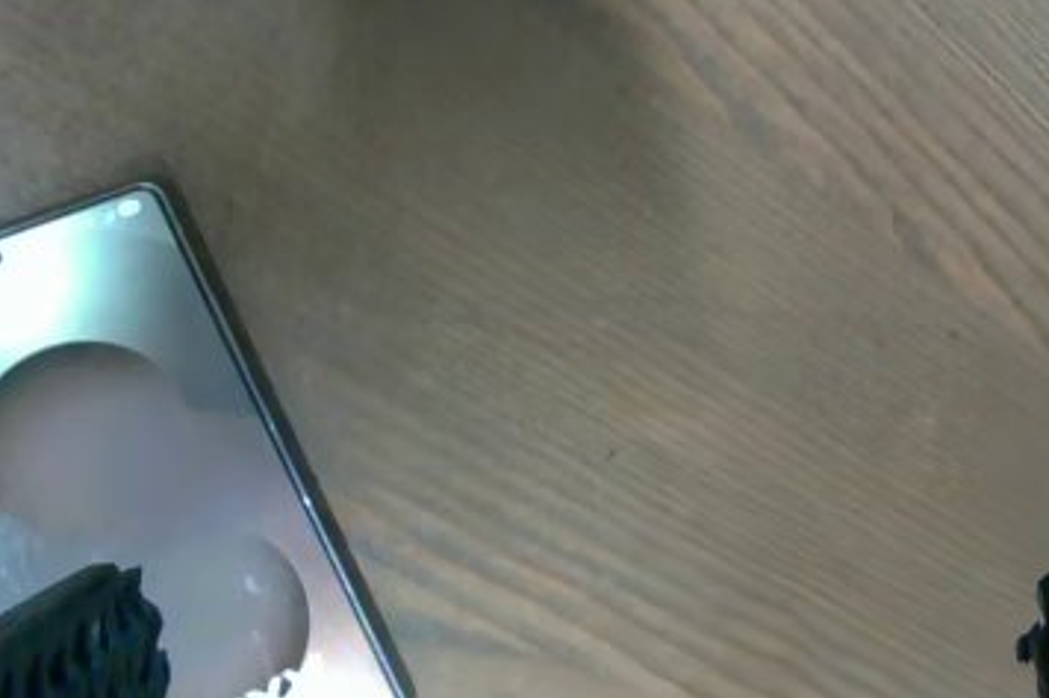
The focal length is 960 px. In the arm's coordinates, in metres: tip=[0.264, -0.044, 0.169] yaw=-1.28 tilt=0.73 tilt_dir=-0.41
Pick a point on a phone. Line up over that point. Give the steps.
Phone: at (30, 360)
Spot straight below the gripper: (270, 466)
Offset right in the image ≈ -0.055 m
Offset up in the image ≈ 0.026 m
Image right, in the arm's axes = (cos(yaw), sin(yaw)) = (cos(-1.28), sin(-1.28)) = (0.287, -0.958)
Image up, in the arm's axes = (-sin(yaw), cos(yaw)) = (0.958, 0.287)
Move = offset right × image right + offset up × image up = -0.055 × (0.287, -0.958) + 0.026 × (0.958, 0.287) = (0.009, 0.060) m
Goal = tip + move = (0.264, -0.044) + (0.009, 0.060) = (0.273, 0.016) m
Length of the move = √(0.009² + 0.060²) = 0.061 m
Lined up already (within 0.02 m)? 0.061 ≥ 0.02, so no
